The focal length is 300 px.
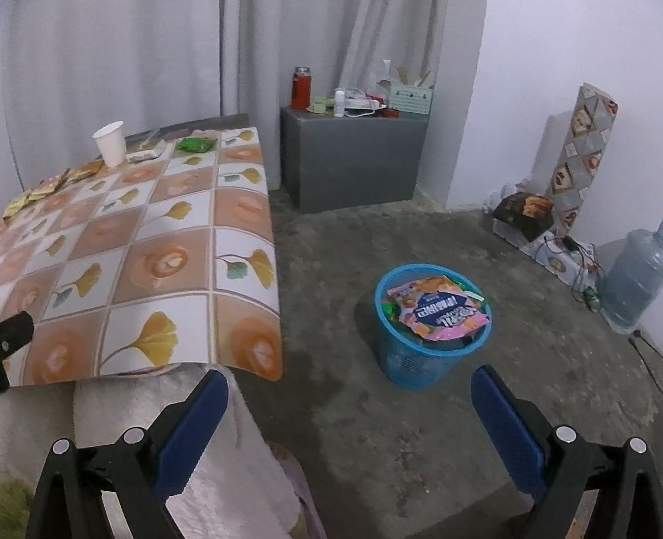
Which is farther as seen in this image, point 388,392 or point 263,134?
point 263,134

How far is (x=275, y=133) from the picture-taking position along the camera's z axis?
1.23 m

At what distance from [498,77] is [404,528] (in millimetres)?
1560

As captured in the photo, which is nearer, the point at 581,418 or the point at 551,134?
the point at 581,418

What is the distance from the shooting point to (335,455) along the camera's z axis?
55.2 centimetres

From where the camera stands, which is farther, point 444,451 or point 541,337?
point 541,337

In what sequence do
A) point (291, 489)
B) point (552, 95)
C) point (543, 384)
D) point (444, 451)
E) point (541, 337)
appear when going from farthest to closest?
point (552, 95), point (541, 337), point (543, 384), point (444, 451), point (291, 489)

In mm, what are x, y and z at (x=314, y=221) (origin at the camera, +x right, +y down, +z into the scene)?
(-69, -198, 1227)

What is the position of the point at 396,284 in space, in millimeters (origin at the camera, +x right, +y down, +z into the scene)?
(147, 32, 678)

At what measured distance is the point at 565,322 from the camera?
0.84 meters

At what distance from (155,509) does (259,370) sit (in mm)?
190

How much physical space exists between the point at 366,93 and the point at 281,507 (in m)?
1.49

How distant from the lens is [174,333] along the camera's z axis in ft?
0.67

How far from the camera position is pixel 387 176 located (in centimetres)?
127.6

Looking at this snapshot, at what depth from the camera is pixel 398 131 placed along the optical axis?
114.3 cm

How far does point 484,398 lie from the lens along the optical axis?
0.09 meters

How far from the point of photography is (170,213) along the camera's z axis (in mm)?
337

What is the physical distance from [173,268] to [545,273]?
1.31 m

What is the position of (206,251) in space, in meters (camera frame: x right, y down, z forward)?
(-0.124, -0.019, 0.282)

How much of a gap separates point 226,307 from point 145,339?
0.07m

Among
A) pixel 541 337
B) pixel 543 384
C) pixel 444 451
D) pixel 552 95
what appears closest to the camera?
pixel 444 451

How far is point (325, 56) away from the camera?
114.0 cm

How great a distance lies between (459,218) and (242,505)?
1400 mm
